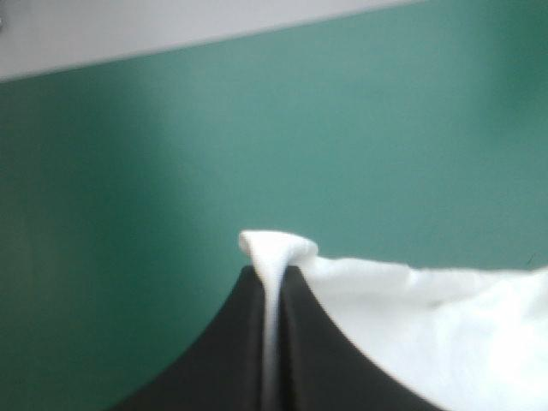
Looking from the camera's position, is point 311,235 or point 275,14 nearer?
point 311,235

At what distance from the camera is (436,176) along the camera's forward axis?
0.565 meters

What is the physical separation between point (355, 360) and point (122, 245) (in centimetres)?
47.2

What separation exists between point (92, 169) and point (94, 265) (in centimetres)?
14.3

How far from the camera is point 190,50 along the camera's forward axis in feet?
2.323

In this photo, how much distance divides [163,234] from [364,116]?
333 mm

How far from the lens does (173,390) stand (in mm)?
63

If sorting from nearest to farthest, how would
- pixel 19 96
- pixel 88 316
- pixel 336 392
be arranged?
pixel 336 392 → pixel 88 316 → pixel 19 96

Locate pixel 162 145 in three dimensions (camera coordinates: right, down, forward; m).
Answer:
(-0.151, -0.055, 0.594)

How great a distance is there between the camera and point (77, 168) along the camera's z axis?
56.9 centimetres

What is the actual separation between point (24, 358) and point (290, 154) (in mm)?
384

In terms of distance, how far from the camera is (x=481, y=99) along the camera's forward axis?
649 mm

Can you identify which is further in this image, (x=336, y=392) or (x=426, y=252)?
(x=426, y=252)

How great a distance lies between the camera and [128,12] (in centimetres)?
75.9

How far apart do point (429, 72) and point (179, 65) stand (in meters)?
0.402

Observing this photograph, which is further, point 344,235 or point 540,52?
point 540,52

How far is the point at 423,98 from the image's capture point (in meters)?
0.652

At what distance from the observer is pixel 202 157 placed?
1.907 feet

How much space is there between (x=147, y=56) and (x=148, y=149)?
0.642 ft

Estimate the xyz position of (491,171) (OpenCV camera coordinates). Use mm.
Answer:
(295, -17, 571)

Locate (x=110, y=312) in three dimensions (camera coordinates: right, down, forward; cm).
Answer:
(-17.2, 13.8, 45.8)

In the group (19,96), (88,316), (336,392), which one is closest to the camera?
(336,392)

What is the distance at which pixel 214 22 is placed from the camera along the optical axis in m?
0.750
